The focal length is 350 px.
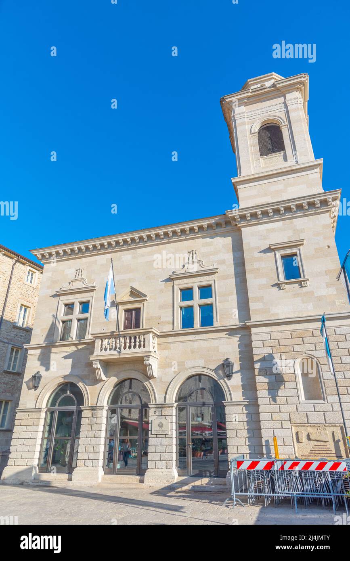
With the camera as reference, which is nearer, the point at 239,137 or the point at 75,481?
the point at 75,481

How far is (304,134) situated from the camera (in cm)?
1819

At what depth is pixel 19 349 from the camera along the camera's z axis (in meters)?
25.3

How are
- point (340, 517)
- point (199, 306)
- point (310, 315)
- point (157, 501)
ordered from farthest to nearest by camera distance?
point (199, 306) > point (310, 315) > point (157, 501) > point (340, 517)

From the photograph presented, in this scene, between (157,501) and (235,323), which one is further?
(235,323)

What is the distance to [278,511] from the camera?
9.81m

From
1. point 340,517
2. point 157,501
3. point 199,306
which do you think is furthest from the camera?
point 199,306

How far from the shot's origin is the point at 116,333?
16438 mm

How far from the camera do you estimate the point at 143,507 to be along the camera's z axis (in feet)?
34.7

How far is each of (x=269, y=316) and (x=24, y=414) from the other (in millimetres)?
12820

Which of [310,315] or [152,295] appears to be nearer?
[310,315]

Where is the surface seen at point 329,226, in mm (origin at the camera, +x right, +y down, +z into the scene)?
(6775, -2368, 15516)

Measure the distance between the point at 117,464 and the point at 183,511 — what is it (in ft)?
21.3

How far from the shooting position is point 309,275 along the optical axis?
15023 millimetres

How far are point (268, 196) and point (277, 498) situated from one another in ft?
42.3

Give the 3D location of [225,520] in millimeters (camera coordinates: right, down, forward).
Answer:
(1248, 5993, 8805)

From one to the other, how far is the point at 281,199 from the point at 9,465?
18.3 meters

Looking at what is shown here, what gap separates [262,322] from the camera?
1488cm

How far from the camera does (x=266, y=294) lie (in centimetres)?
1549

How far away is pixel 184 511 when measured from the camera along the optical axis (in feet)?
32.5

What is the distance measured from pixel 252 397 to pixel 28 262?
2027 centimetres

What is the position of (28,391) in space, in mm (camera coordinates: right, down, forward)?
(-7463, 5628, 17938)

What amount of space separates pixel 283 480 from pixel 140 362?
791 cm
